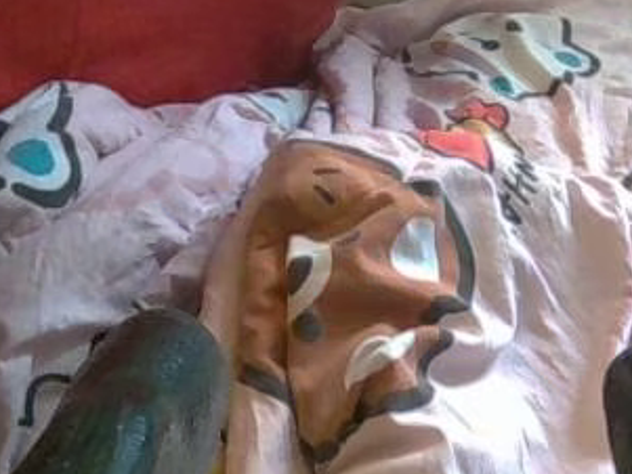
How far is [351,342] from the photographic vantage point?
0.410m

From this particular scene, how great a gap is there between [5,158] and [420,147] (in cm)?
23.2

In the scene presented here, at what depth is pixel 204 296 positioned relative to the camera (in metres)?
0.465

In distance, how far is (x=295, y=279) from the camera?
1.402 feet

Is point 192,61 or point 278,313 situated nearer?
point 278,313

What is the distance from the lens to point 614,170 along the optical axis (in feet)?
2.319

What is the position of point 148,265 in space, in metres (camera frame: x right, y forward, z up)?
(-0.095, 0.490, -0.017)

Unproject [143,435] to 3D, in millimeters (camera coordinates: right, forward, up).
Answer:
(-15, 72, -17)

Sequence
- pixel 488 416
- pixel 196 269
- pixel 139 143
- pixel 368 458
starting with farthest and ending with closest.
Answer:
pixel 139 143, pixel 196 269, pixel 488 416, pixel 368 458

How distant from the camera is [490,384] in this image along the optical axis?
0.444 meters

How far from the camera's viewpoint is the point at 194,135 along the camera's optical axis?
58.2cm

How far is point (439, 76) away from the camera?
2.740ft

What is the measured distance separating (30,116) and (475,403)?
0.306 metres

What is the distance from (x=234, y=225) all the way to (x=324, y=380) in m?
0.115

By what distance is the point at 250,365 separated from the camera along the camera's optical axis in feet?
1.349

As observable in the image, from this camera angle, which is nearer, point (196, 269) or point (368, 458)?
point (368, 458)

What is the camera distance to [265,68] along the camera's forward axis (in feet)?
2.668

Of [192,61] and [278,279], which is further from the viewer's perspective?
[192,61]

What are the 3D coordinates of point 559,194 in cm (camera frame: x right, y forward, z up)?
(15.2, 53.8, 2.6)

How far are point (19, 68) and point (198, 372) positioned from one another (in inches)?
18.33

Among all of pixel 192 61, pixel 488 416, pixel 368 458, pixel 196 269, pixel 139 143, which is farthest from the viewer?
pixel 192 61

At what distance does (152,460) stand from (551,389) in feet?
1.445

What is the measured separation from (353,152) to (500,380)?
148 mm
